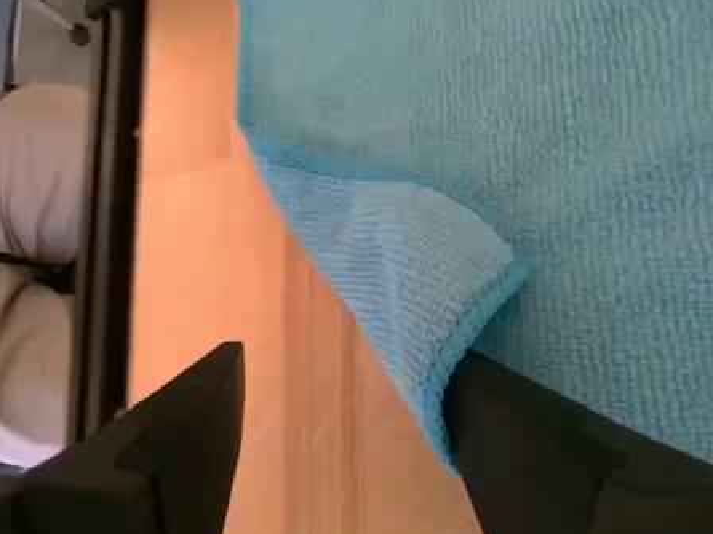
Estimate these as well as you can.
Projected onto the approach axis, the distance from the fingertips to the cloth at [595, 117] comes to 3 cm.
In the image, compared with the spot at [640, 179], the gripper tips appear lower.
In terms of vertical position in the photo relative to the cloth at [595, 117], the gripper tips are further down.
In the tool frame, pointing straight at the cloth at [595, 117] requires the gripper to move up.
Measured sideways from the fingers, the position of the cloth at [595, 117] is 6 cm right.
